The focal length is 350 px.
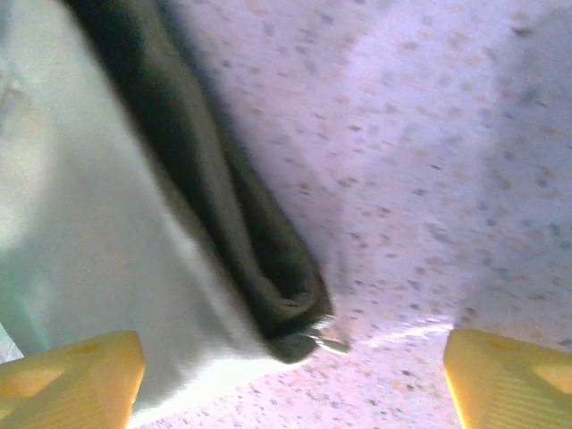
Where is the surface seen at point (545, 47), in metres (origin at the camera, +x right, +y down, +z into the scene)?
(0.050, -0.033, 0.067)

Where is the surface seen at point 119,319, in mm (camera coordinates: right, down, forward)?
(-98, 59, 204)

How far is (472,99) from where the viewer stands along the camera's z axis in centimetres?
7.7

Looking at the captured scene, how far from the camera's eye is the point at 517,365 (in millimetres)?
69

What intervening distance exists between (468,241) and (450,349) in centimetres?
2.8

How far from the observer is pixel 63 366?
0.233 ft

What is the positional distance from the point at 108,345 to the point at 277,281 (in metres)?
0.06

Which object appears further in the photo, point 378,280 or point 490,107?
point 378,280

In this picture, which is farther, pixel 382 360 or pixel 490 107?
pixel 382 360

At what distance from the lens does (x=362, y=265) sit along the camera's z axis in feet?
0.35

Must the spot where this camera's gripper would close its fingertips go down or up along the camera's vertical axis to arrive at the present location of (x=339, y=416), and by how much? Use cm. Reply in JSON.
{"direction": "down", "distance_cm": 4.2}

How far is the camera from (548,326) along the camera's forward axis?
0.08 meters

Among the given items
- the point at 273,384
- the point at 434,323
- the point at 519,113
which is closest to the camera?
the point at 519,113

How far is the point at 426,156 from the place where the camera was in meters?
0.09

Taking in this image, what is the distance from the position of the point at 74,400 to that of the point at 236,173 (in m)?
0.07

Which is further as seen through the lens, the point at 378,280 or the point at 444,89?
the point at 378,280

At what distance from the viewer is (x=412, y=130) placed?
0.09 meters

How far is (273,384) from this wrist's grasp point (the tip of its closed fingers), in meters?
0.07

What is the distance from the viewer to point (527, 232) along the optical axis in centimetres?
7.9

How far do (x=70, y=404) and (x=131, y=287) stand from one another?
4.68 inches

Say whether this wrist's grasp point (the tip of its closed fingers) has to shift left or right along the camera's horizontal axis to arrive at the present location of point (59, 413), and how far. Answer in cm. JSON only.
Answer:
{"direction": "left", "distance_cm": 4.2}

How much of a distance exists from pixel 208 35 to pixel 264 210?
5.9 cm

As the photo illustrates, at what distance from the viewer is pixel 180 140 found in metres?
0.12

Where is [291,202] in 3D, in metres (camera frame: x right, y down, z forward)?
(0.001, -0.005, 0.114)

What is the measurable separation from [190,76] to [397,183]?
0.07m

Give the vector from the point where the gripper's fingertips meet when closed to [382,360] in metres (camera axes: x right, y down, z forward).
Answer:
(0.030, 0.012, 0.021)

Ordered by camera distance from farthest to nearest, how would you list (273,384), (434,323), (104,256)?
(104,256)
(273,384)
(434,323)
